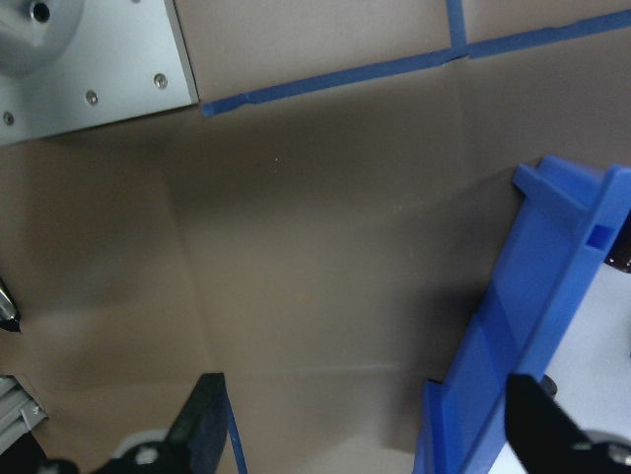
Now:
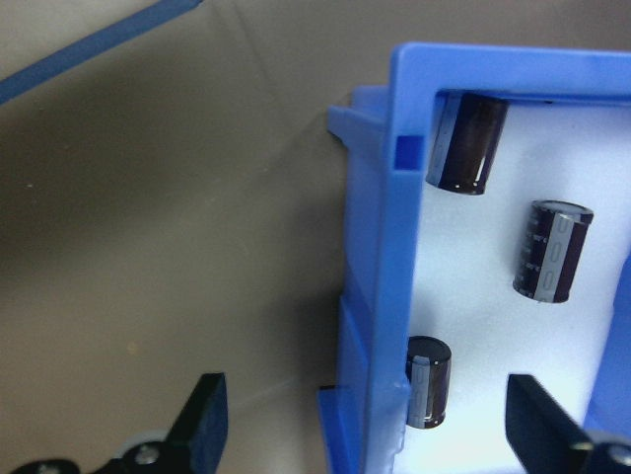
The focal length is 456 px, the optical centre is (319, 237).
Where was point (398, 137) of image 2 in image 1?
[596, 225]
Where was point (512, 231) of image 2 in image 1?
out of view
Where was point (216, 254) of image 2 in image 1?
[387, 249]
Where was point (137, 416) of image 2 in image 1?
[285, 348]
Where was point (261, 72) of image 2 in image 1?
[474, 123]
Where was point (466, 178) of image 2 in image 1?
[623, 256]
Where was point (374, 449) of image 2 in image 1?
[491, 430]
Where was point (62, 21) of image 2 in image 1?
[341, 52]
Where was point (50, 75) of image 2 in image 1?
[319, 87]
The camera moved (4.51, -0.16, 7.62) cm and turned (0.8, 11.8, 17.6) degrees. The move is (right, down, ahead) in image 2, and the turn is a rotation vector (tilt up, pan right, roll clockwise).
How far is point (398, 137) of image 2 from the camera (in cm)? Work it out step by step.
In image 1: (596, 225)
Lens distortion: small
Corrected for the turn = (596, 225) rotated by (-0.8, -11.8, -17.6) degrees = (468, 170)
Shift in x = 468 - 398 = 70 px
Pixels from centre = 468 - 319 = 149 px
Depth = (focal length × move right - pixels from centre × move ahead) / shift = (456 × 4.51 - 149 × 7.62) / 70 = (2056.56 - 1135.38) / 70 = 921.18 / 70 = 13.2 cm
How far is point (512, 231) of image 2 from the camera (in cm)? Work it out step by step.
In image 1: out of view, so can't triangulate
Depth by eye ≈ 27.6 cm
